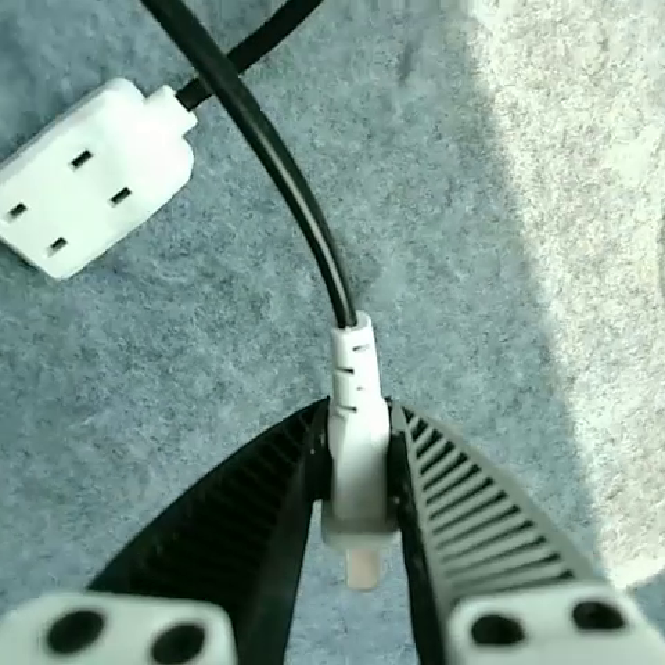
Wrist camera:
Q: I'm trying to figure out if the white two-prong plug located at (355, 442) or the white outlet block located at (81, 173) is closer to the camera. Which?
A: white two-prong plug
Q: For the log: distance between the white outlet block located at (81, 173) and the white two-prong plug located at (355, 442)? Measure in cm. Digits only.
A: 9.5
